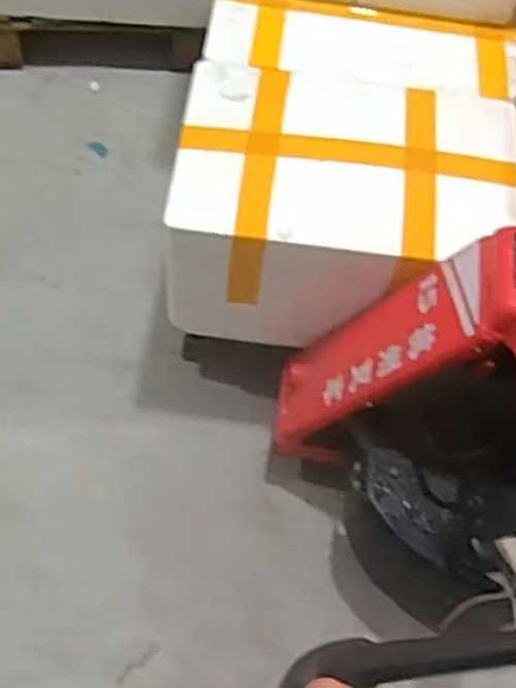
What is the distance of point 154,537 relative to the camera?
141.3 centimetres

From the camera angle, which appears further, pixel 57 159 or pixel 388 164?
pixel 57 159

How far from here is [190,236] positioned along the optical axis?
4.069 feet

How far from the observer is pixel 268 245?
1234 millimetres

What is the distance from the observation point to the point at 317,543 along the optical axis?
1433mm

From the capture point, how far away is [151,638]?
1.34 m

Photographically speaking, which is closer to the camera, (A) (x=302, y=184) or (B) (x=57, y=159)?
(A) (x=302, y=184)

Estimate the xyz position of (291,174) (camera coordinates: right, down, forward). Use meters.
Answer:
(0.050, -0.257, 1.268)

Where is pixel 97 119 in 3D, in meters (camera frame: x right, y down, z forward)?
(-0.374, -0.511, 1.910)

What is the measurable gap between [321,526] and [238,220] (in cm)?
57.9

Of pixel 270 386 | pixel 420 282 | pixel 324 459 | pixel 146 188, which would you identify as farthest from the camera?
pixel 146 188

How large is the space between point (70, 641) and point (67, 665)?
0.04 metres

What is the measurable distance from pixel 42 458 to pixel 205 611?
394mm

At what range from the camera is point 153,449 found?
1459 mm

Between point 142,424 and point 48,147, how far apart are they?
719 mm

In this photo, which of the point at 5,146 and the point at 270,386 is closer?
the point at 270,386

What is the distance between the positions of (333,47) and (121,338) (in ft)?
2.12

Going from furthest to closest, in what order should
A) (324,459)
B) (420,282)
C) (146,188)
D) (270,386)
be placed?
(146,188) > (270,386) > (324,459) > (420,282)

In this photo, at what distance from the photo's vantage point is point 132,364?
153.8 cm

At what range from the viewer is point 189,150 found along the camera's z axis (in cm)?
126.5

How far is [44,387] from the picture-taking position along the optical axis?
4.834ft

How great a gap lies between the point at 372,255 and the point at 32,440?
0.67m

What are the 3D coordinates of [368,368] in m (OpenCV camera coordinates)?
(0.167, 0.041, 1.228)
